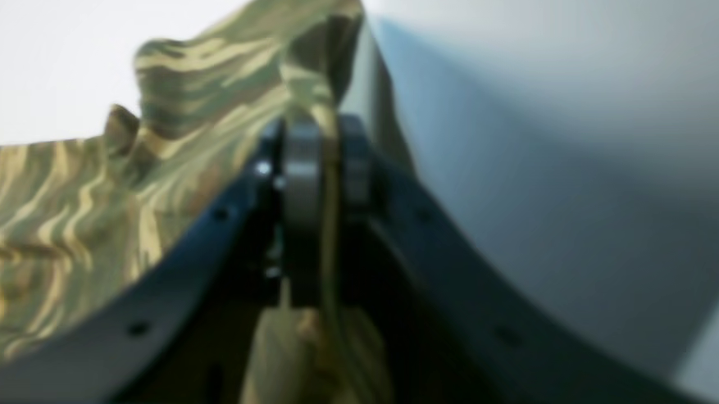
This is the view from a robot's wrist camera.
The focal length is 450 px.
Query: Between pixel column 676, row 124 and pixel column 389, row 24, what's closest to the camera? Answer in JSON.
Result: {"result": "pixel column 676, row 124"}
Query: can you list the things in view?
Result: a camo-patterned cloth, dark blurry gripper parts, and a pale, partly shadowed background.
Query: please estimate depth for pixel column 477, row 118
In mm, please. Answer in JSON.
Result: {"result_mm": 221}
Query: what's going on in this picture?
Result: it's a blurry close-up of dark gripper parts in front of a rumpled camouflage-patterned cloth, with a pale surface and a grey-blue shadowy area behind.
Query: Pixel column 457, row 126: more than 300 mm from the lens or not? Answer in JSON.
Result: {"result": false}
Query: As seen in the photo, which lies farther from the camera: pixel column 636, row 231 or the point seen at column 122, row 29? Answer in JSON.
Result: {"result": "point seen at column 122, row 29"}
